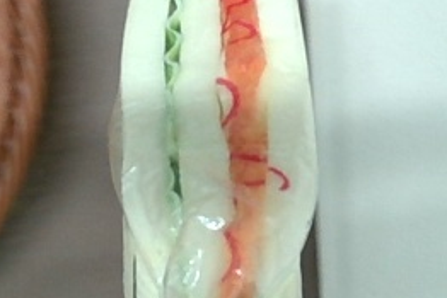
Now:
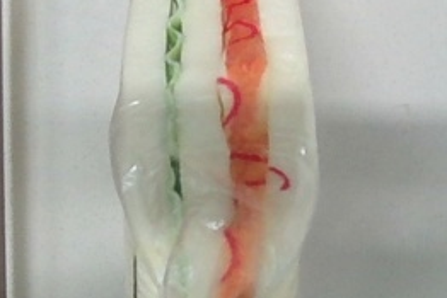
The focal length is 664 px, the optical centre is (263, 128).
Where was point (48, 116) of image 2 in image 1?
[334, 113]
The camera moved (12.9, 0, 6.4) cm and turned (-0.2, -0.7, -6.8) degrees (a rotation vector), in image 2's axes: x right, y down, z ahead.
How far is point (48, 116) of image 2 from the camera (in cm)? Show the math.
Same point in image 1: (334, 113)
Lens distortion: small
With the camera's turn undone = (334, 113) rotated by (0.2, 0.7, 6.8) degrees = (344, 120)
Disparity in x = 344 - 48 = 296 px
Pixels from centre = 344 - 263 = 81 px
Depth = (focal length · move right - pixels from centre · move ahead) / disparity = (664 · 12.9 - 81 · 6.4) / 296 = (8565.6 - 518.4) / 296 = 8047.2 / 296 = 27.2 cm
